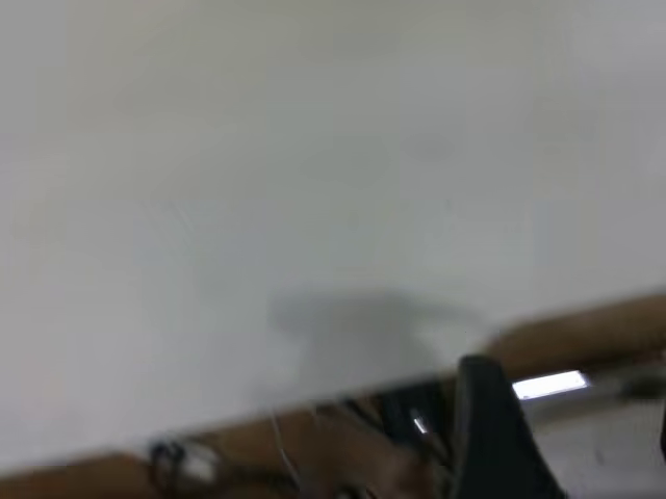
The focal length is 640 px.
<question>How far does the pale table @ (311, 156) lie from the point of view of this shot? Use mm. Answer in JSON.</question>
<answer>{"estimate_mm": 472}</answer>
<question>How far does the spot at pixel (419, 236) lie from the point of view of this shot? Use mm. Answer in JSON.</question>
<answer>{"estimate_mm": 464}</answer>
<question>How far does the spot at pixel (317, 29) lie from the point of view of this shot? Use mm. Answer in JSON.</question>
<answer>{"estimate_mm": 476}</answer>
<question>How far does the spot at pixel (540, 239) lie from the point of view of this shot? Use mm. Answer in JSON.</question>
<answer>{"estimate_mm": 459}</answer>
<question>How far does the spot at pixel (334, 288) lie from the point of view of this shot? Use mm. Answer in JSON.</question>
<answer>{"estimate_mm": 466}</answer>
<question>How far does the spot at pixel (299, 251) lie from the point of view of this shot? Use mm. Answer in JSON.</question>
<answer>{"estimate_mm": 469}</answer>
